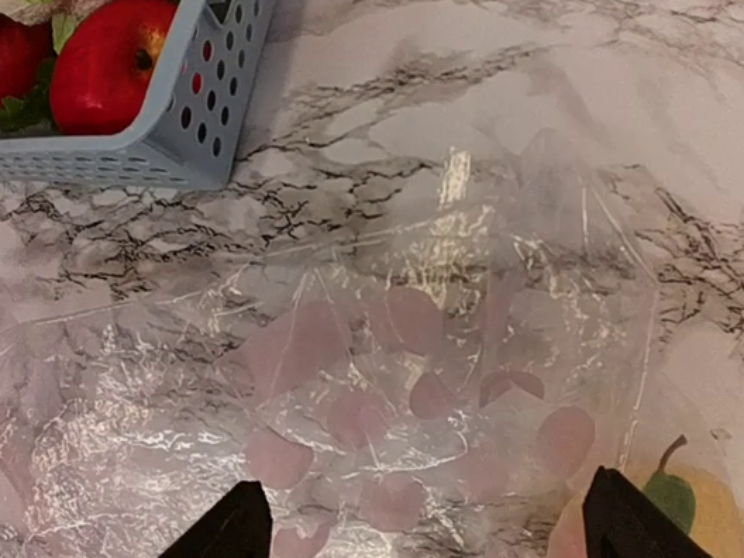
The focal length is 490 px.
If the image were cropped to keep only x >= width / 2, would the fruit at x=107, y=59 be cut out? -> yes
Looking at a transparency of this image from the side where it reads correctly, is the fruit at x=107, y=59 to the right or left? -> left
